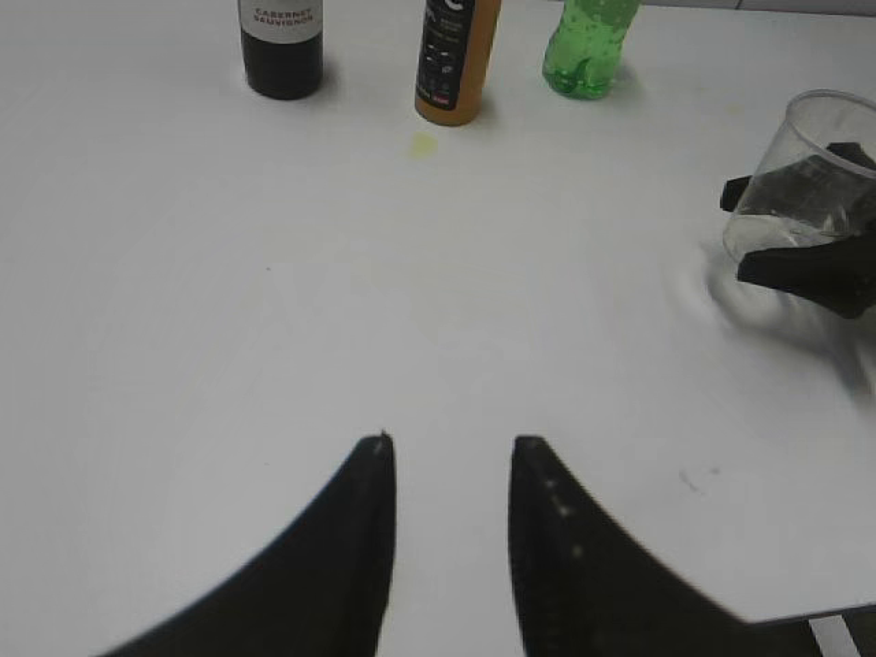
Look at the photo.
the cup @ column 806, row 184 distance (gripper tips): 0.33 meters
